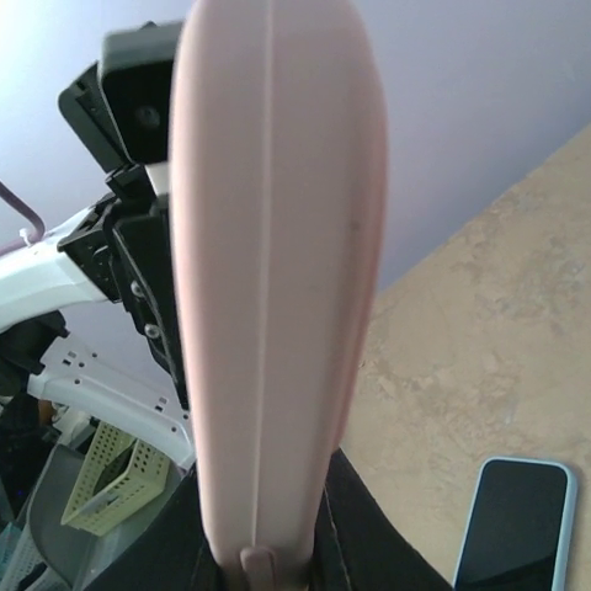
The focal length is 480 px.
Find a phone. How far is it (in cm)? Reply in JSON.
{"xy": [520, 526], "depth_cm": 36.5}
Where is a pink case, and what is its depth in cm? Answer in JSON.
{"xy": [278, 134], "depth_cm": 4.4}
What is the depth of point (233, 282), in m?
0.05
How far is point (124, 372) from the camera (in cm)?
51.2
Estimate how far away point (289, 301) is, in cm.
4.8
